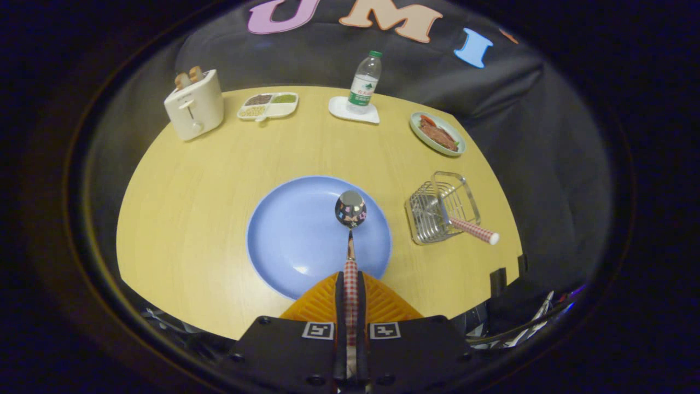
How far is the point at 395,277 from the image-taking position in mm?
251

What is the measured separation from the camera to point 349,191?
21.9 cm

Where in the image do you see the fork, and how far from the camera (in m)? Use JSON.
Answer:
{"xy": [474, 229], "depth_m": 0.164}

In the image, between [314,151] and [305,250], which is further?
[314,151]

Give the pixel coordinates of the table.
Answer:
(191, 219)

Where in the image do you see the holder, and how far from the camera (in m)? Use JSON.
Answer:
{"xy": [442, 208], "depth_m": 0.219}

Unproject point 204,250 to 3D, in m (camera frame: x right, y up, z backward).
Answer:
(-0.233, -0.083, -0.197)

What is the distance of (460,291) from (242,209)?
41.9 centimetres

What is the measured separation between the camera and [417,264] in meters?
0.271

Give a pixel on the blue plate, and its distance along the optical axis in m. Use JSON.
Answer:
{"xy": [290, 235], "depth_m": 0.242}

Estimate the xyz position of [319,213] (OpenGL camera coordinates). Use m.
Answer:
(-0.052, -0.016, -0.268)

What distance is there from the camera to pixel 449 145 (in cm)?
43.9

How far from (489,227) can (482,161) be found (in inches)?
12.90

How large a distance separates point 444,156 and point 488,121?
58.0 cm

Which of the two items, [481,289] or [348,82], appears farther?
[348,82]

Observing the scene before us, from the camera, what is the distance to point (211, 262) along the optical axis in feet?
0.633

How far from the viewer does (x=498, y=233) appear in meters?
0.354

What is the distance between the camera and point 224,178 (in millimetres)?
262

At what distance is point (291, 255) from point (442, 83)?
0.855m

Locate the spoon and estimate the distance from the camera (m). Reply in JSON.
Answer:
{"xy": [350, 219], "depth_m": 0.200}

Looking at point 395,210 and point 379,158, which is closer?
point 395,210

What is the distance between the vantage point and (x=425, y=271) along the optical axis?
26.6 cm
